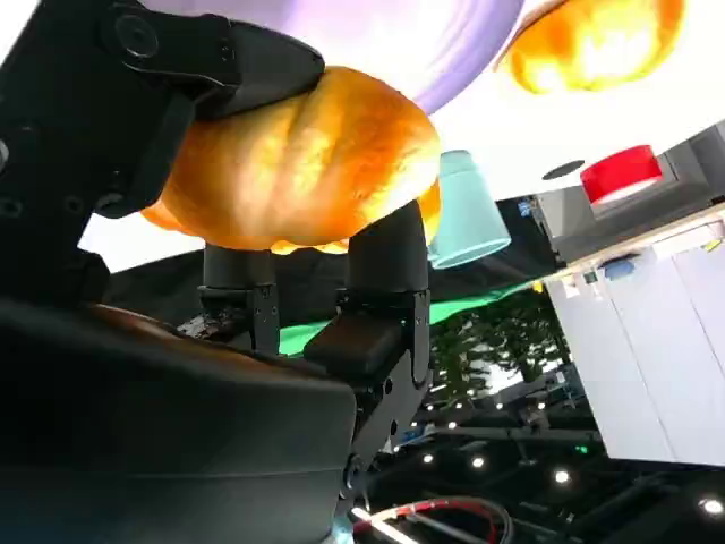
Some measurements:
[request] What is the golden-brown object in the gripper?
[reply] It looks like a bread roll or similar baked bread.
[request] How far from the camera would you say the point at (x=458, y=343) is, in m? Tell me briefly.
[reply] Somewhere near 4.10 meters.
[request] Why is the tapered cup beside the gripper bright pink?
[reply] The tapered cup isn't pink; it is a pale blue-green.
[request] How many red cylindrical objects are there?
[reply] There is one red cylindrical object.
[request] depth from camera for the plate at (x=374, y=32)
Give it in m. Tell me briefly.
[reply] About 0.22 meters from the camera.
